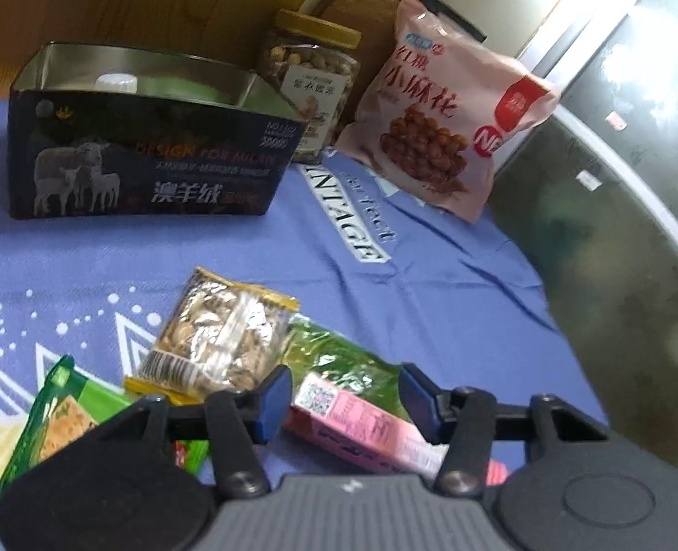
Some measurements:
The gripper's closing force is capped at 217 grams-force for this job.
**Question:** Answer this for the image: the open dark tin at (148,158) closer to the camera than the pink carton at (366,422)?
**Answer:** No.

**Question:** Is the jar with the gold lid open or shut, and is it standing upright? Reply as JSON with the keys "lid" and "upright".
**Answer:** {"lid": "shut", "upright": true}

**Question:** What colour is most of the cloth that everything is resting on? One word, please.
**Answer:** Blue

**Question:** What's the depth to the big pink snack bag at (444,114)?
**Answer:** 387 millimeters.

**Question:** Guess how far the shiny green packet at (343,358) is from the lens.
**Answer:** 204 millimeters.

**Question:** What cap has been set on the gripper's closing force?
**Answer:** The closing force is capped at 217 grams-force.

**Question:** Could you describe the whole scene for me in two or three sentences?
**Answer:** Several packaged items, including green packets, a clear packet with gold edges and a pink box, lie on a patterned cloth close to a dark gripper. Behind them are a dark container with sheep pictured on it, a jar with a gold lid and a pink bag showing brown snacks. A glassy panel slants along the right side.

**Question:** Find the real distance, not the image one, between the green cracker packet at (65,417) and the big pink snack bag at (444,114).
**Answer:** 439 millimeters.

